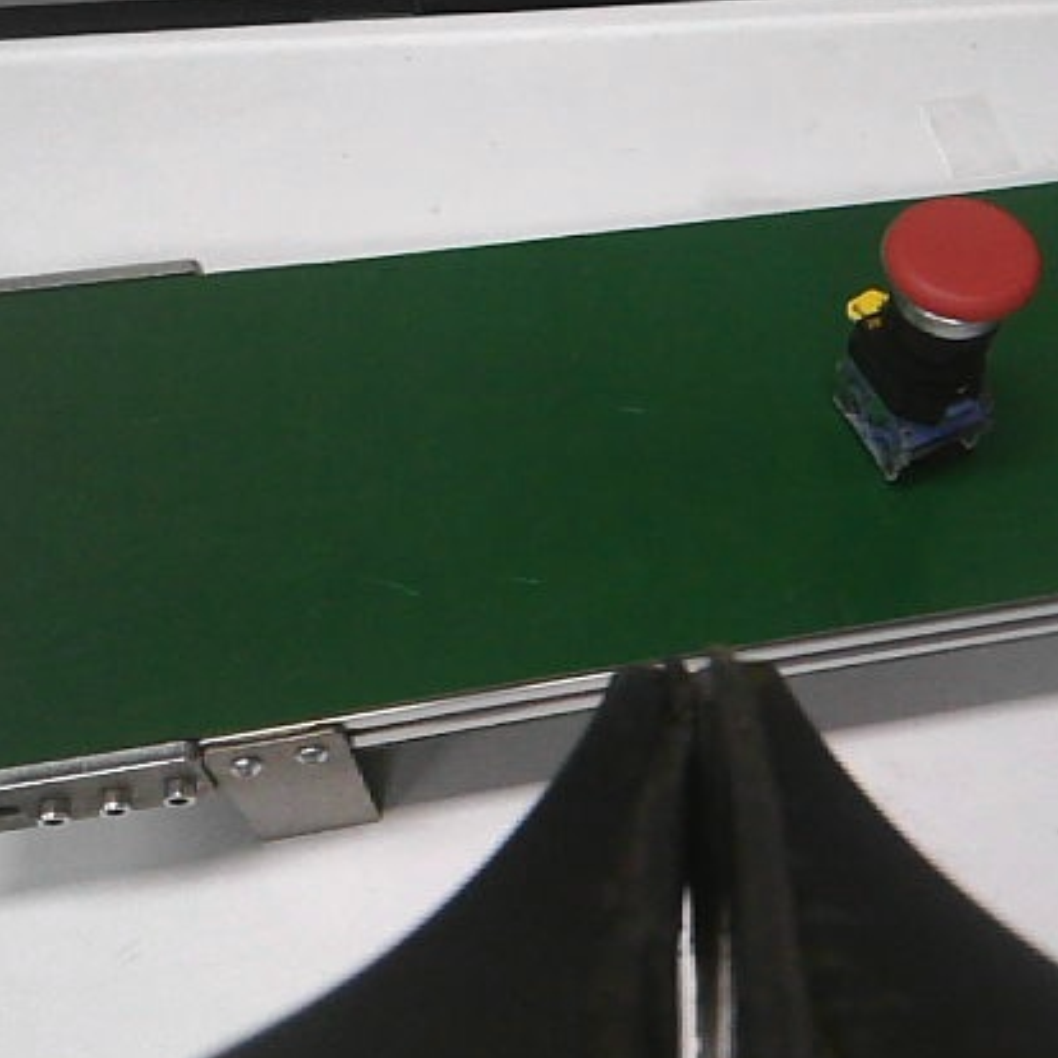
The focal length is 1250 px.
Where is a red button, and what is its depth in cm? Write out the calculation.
Position in the image: (959, 254)
Endpoints: (885, 259), (1038, 259)
Apparent size = 1038 − 885 = 153 px
Real size ≈ 3.5 cm
Depth = focal length × real size ÷ apparent size = 1250 × 3.5 ÷ 153 = 28.6 cm
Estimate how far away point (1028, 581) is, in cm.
33.6
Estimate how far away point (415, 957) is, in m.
0.07
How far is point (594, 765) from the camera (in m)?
0.10
